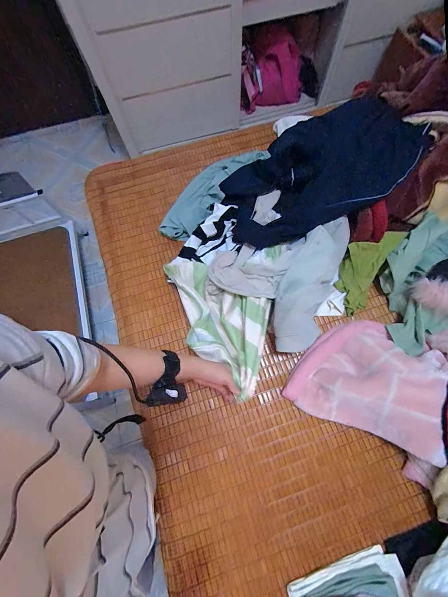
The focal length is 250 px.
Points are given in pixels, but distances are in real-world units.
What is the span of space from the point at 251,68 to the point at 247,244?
4.738ft

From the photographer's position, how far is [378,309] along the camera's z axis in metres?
0.80

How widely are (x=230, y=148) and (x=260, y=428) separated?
108.2 cm

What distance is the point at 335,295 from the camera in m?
0.80

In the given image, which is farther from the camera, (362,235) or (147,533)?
(362,235)

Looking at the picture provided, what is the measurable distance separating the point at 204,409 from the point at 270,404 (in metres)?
0.19

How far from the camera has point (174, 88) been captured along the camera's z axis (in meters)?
1.37

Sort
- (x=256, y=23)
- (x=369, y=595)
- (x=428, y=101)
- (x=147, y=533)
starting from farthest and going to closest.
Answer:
(x=256, y=23) > (x=428, y=101) > (x=369, y=595) > (x=147, y=533)

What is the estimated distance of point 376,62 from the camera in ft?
4.99

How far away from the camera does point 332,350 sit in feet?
2.37

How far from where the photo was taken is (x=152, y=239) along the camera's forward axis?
909 millimetres

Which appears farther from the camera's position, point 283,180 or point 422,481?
point 283,180

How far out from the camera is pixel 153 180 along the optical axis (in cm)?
100.5

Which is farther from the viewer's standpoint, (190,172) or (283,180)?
(190,172)

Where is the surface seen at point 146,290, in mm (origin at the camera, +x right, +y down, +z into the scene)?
(-261, -26, 837)

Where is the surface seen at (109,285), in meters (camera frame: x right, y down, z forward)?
(-0.396, -0.046, 0.856)

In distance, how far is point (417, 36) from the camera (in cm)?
138.5

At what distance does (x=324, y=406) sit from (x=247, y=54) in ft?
6.25

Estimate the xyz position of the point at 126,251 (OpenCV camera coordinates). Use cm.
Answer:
(-35.3, -17.2, 90.0)

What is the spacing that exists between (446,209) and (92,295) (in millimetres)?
1591

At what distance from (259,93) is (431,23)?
95.7 cm

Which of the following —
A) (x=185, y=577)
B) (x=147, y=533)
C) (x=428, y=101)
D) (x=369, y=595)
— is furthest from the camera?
(x=428, y=101)

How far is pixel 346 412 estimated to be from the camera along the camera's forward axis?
25.96 inches
